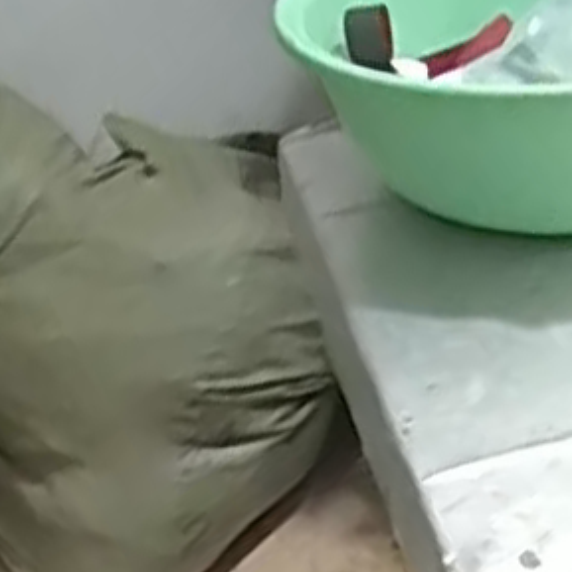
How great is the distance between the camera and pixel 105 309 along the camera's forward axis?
138.4 centimetres

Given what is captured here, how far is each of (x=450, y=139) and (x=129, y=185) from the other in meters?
0.901

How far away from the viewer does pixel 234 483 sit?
1.436 meters

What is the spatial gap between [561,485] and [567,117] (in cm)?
19.0

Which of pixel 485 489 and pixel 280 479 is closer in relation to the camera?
pixel 485 489

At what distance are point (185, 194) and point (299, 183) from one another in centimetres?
68.5

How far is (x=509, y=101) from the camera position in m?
0.619

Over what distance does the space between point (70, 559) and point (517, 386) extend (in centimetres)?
93.7

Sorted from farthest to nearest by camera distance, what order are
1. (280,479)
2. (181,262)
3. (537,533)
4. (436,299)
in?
1. (280,479)
2. (181,262)
3. (436,299)
4. (537,533)

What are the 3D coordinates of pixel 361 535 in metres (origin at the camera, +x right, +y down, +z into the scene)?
(0.094, 0.311, 1.576)

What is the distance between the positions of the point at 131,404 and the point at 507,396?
0.863 m

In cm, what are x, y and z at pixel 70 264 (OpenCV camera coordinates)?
(-24.3, -2.4, 145.9)

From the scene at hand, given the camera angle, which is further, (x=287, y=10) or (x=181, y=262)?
(x=181, y=262)

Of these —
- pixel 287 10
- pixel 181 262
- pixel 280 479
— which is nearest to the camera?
pixel 287 10

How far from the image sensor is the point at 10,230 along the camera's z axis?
151.4cm

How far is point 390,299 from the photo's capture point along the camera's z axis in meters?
0.694

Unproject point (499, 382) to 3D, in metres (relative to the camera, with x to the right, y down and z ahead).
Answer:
(0.102, 0.046, 0.605)

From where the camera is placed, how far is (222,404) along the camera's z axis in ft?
4.568

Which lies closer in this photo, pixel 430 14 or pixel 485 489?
pixel 485 489

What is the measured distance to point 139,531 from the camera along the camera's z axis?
1.418 meters

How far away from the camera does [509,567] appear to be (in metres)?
0.503

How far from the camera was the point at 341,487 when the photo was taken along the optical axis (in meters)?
1.626

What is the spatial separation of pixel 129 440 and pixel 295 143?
0.645m
